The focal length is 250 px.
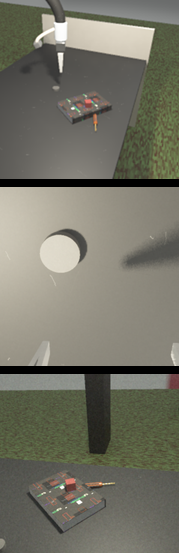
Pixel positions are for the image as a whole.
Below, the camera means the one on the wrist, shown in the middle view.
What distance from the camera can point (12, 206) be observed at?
8.63 inches

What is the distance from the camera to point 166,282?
0.250 m

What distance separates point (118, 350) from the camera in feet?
0.933

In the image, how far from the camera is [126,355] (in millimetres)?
287

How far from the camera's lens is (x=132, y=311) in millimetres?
263

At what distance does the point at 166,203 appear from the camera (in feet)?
0.720

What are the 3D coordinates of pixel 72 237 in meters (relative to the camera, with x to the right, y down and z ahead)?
(-0.015, -0.034, 0.223)

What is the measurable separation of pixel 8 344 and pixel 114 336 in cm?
11.6

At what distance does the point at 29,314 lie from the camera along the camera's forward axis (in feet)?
0.866

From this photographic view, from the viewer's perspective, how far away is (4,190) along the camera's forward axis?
0.214 m

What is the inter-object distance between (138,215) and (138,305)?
9.2 centimetres

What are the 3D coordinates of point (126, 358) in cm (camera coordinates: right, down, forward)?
(4.3, 9.4, 28.9)

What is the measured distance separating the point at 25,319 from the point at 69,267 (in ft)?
0.265

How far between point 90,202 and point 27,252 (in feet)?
0.240

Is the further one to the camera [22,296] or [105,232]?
[22,296]
